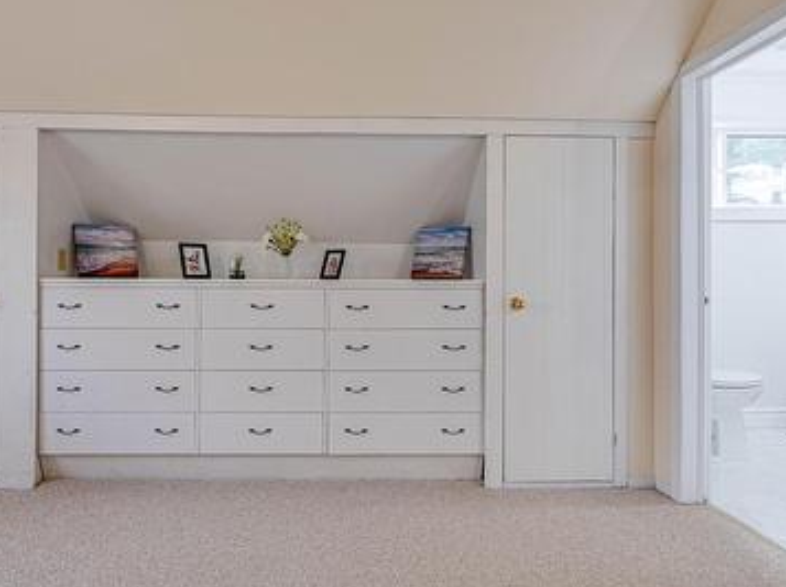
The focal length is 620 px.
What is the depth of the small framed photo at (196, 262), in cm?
338.7
